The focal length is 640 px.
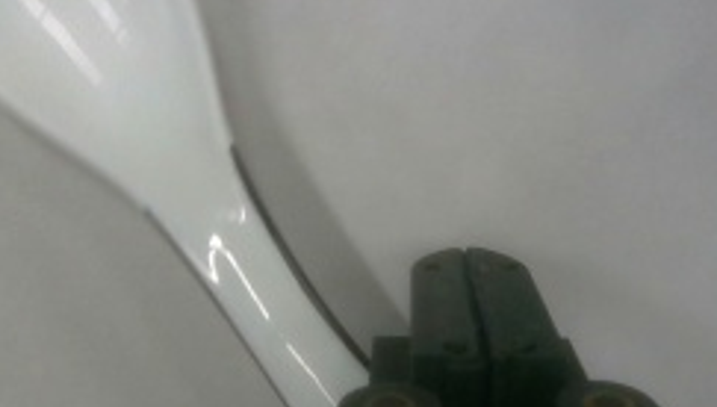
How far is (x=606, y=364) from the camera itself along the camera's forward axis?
0.345 ft

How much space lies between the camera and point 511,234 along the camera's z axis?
110mm

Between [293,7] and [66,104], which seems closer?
[66,104]

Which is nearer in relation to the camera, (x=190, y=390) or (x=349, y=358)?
(x=349, y=358)

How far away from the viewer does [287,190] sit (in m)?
0.117

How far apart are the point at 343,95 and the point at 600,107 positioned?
4.5 centimetres

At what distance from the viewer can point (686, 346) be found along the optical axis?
0.339 ft

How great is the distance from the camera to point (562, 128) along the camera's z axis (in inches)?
4.37

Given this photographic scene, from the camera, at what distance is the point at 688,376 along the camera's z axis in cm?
10.3

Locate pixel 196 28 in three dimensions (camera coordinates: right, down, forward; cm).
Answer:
(-2.6, -2.8, 10.8)

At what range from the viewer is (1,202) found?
12.6 centimetres

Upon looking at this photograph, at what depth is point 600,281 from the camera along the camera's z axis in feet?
0.350

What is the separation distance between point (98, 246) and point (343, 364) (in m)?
0.058

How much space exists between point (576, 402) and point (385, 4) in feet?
0.260

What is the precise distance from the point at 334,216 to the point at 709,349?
0.068 m

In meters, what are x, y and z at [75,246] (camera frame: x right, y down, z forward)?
(-0.052, 0.008, 0.123)

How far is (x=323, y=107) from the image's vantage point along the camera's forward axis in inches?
4.65

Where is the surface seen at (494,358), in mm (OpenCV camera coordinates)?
(16, 18, 71)

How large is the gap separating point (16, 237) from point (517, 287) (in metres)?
0.095
